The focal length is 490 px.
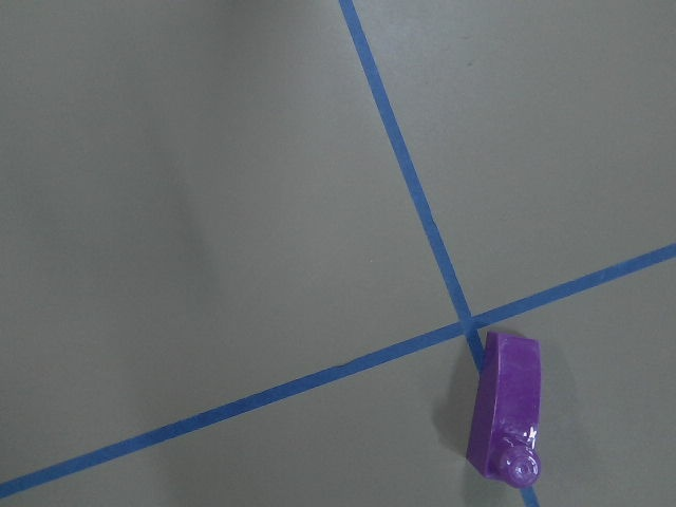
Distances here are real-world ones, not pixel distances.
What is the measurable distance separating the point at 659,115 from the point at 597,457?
0.265 m

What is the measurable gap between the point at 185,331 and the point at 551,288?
272 mm

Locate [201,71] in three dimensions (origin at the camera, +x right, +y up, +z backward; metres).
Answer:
(-0.104, 0.140, -0.371)

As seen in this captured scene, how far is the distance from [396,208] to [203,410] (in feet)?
0.668

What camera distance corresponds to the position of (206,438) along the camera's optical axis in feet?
1.154

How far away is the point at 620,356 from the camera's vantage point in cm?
36.5

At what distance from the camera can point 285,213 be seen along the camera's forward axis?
365mm

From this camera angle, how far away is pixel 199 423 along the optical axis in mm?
352

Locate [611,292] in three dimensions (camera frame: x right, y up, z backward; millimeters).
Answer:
(204, -27, -368)

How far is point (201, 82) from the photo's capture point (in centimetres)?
37.1

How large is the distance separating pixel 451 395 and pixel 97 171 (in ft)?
1.012

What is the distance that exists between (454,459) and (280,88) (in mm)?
304

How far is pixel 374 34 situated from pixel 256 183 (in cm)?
14.7

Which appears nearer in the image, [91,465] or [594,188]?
[91,465]

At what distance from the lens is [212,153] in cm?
36.7

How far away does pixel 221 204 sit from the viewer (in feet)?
1.196

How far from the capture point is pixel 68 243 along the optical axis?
35.9 cm

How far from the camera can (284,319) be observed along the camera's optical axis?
0.359 metres

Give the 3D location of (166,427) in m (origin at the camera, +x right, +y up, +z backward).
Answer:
(-0.123, -0.122, -0.351)
